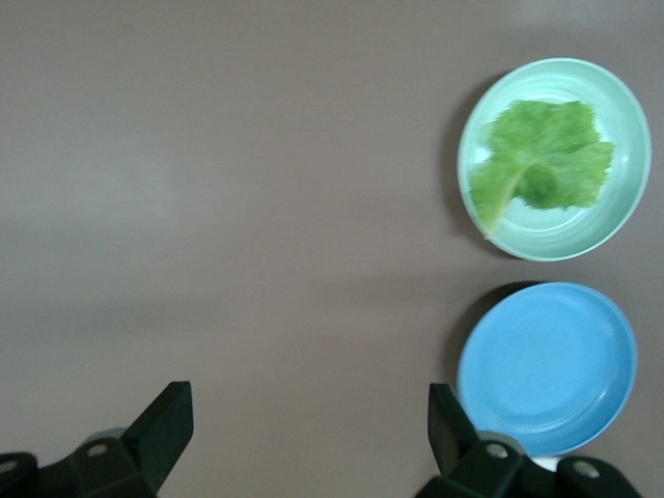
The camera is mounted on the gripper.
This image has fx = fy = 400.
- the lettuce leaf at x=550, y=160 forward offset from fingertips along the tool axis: 0.247 m
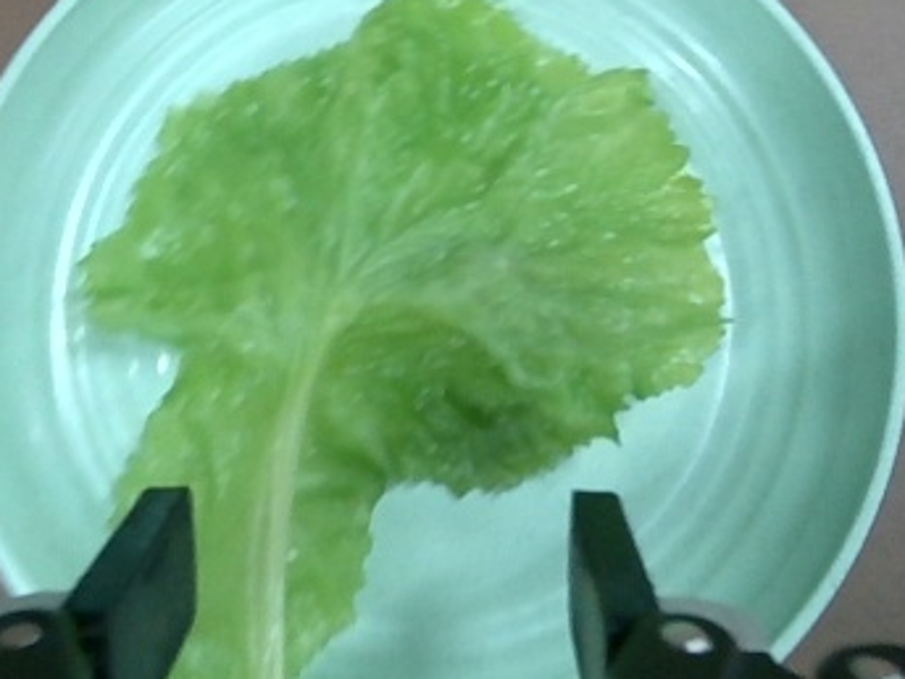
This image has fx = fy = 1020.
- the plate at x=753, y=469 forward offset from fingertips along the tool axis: 0.049 m
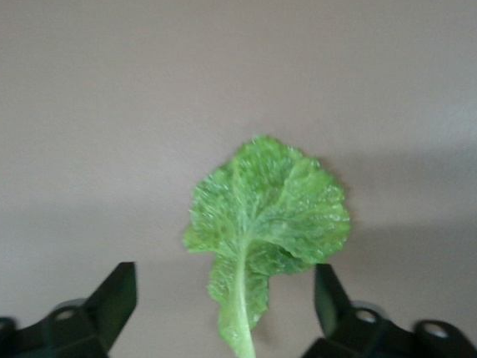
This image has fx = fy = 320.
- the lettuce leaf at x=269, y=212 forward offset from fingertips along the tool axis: 0.086 m
